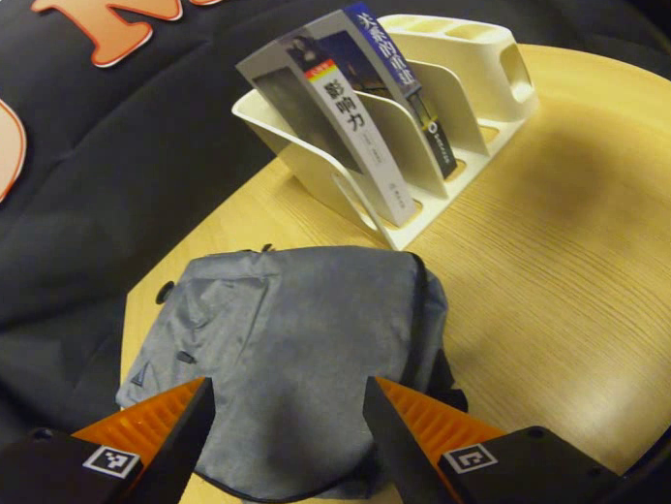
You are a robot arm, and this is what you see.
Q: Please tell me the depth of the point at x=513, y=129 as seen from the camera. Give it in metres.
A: approx. 0.350 metres
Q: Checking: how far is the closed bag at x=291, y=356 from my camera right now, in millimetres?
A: approx. 242 millimetres
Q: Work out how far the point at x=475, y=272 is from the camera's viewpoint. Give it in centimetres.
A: approx. 26.9 centimetres
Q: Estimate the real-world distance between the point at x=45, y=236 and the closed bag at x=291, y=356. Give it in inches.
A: approx. 23.2 inches
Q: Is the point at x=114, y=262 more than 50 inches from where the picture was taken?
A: no
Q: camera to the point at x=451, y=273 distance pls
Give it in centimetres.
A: approx. 28.1 centimetres
